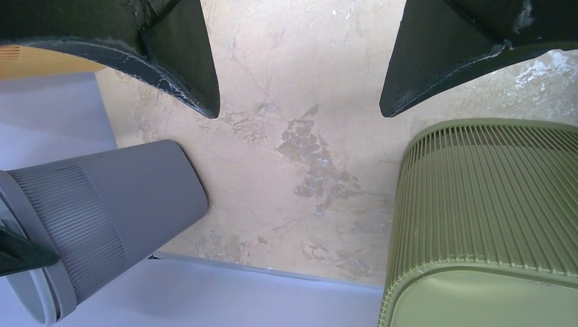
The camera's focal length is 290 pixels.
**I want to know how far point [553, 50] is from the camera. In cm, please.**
33.9 cm.

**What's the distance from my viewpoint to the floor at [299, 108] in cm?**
50.6 cm.

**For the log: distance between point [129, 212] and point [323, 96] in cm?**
38.2 cm.

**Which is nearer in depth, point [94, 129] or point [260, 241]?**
Point [260, 241].

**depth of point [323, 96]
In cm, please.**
48.0 cm.

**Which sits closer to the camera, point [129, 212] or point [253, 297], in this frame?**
Point [129, 212].

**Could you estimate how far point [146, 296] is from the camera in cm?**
68.1 cm.

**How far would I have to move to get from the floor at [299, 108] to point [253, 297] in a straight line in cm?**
39.3 cm.

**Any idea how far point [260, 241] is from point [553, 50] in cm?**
56.2 cm.

